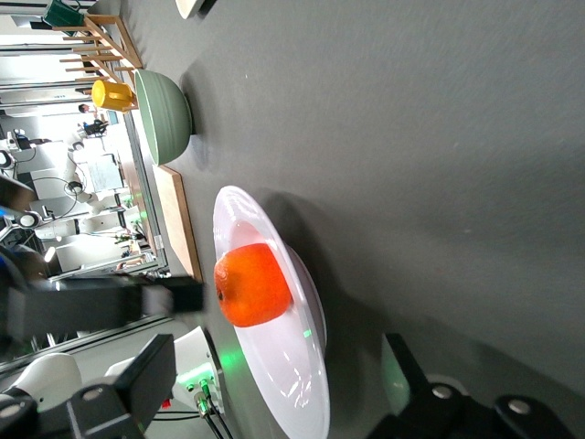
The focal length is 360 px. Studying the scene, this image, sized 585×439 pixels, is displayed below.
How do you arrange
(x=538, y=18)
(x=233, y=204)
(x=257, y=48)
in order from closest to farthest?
(x=538, y=18), (x=257, y=48), (x=233, y=204)

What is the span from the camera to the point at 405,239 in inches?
6.68

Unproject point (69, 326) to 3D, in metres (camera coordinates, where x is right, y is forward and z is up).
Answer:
(-0.147, 0.228, -0.068)

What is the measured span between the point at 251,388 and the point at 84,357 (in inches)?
38.37

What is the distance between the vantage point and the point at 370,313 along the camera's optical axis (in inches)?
8.20

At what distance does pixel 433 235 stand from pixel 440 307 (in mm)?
34

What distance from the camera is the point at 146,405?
12.3 centimetres

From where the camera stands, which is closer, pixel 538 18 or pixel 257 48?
pixel 538 18

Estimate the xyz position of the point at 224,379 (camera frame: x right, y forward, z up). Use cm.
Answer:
(-16.2, 80.6, -36.2)

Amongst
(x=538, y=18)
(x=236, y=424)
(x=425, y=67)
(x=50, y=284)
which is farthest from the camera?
(x=236, y=424)

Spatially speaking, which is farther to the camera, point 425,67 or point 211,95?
point 211,95

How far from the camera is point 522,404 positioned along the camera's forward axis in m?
0.095

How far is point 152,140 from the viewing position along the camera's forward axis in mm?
540

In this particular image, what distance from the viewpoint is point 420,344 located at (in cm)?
17.5

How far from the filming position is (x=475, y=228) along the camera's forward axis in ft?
0.439

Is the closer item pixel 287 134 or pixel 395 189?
pixel 395 189

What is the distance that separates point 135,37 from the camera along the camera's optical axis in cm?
78.0

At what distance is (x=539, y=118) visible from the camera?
0.106 meters

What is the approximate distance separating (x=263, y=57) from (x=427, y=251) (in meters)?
0.185

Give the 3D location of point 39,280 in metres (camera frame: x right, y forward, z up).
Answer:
(-0.176, 0.241, -0.041)

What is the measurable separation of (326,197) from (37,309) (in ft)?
0.642

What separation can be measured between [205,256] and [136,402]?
1.759 feet

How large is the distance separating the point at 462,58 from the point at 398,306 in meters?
0.120
